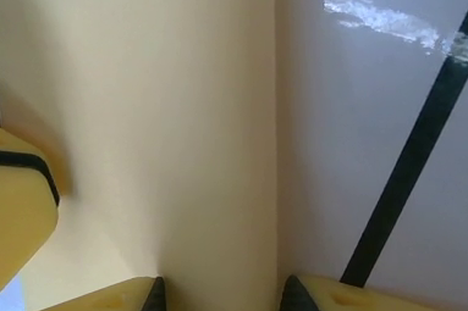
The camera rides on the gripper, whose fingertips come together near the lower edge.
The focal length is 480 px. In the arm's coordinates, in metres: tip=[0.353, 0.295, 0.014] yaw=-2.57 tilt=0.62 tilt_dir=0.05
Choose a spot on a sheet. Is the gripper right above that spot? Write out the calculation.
Sheet: pixel (147, 44)
Going straight down, the gripper lands at: (230, 300)
Gap right in the image ≈ -0.018 m
Gap up in the image ≈ 0.050 m
Image right, in the arm's axes = (cos(yaw), sin(yaw)) = (cos(-2.57), sin(-2.57)) = (-0.841, -0.541)
Image up, in the arm's axes = (-sin(yaw), cos(yaw)) = (0.541, -0.841)
Move = gap right × image right + gap up × image up = -0.018 × (-0.841, -0.541) + 0.050 × (0.541, -0.841) = (0.042, -0.032) m
New position = tip + move = (0.353, 0.295) + (0.042, -0.032) = (0.395, 0.263) m
Distance to move = √(0.042² + (-0.032)²) = 0.053 m
Lined up (within 0.02 m)? 0.053 ≥ 0.02, so no
